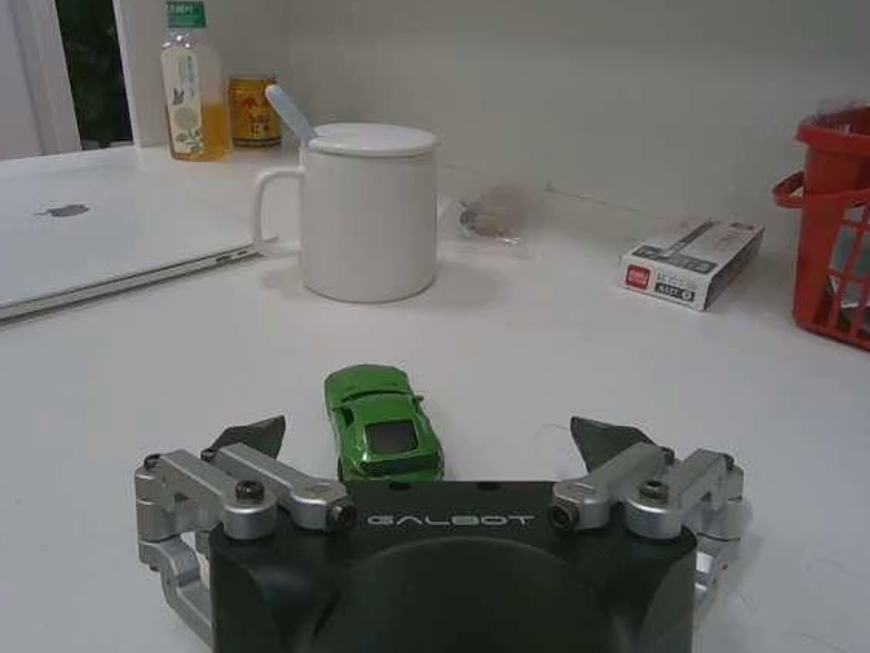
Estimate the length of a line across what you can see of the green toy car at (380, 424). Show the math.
Real span ≈ 3.6 cm
Edges: (333, 434), (427, 416)
Span in the image = √((427 - 333)² + (434 - 416)²) = 96 px
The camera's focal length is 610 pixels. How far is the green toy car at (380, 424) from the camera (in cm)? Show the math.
Distance = focal length · real span / span in the image = 610 · 3.6 / 96 = 22.9 cm
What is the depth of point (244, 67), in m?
0.853
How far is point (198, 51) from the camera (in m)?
0.674
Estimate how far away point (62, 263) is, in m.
0.396
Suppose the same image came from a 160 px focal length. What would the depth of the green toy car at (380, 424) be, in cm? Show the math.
Distance = focal length · real span / span in the image = 160 · 3.6 / 96 = 6.0 cm
